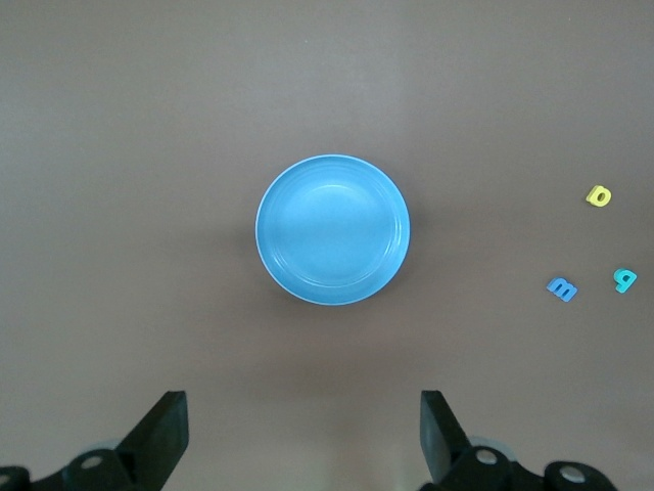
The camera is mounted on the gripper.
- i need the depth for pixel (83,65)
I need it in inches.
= 18.6
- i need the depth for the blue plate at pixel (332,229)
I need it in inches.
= 20.6
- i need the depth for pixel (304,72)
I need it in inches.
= 18.9
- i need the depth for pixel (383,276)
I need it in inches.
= 20.6
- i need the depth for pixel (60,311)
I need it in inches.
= 21.7
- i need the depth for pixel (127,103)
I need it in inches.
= 19.1
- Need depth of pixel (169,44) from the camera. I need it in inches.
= 18.5
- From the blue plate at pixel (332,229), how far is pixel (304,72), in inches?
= 7.8
